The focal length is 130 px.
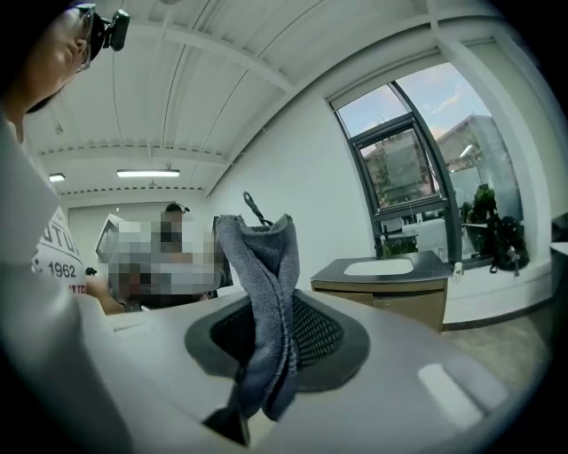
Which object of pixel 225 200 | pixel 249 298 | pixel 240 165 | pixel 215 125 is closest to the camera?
pixel 249 298

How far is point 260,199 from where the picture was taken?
2123mm

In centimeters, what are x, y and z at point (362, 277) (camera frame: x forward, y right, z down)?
(71.3, 50.1, 33.1)

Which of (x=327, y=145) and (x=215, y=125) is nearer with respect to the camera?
(x=327, y=145)

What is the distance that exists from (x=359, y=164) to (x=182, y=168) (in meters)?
3.41

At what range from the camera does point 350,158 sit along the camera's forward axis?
3.784ft

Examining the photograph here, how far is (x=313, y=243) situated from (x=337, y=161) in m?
0.90

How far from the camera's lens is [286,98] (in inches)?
52.56

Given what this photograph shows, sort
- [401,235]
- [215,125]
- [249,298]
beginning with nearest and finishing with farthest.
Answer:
1. [249,298]
2. [401,235]
3. [215,125]

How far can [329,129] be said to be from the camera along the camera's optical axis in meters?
1.20

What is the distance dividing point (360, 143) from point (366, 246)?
111.7 centimetres

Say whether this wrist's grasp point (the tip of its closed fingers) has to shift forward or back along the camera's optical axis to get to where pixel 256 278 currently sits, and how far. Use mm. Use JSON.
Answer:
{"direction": "back", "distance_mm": 25}

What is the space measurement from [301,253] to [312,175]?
36.55 inches

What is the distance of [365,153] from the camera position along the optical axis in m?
1.24

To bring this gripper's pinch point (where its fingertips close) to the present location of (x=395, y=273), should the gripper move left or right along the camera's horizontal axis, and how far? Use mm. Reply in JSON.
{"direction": "right", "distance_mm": 669}

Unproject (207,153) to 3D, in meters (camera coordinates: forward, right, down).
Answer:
(2.318, -1.467, -1.390)

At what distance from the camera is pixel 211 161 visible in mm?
2391

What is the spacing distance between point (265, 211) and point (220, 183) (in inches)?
79.36

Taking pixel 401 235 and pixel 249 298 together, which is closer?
pixel 249 298

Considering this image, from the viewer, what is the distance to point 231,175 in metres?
2.82

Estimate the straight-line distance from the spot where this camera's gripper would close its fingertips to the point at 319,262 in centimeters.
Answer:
145.6

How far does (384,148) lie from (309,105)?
40.26 inches

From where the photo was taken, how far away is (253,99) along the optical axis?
1.43 meters

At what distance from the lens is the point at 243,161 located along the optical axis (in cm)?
242.0

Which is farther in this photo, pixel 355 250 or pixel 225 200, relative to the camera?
pixel 225 200

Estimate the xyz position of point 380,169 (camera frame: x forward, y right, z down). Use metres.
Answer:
(1.153, 1.037, -0.556)

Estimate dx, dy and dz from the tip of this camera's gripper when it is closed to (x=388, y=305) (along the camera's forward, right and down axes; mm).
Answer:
(422, 575, 382)
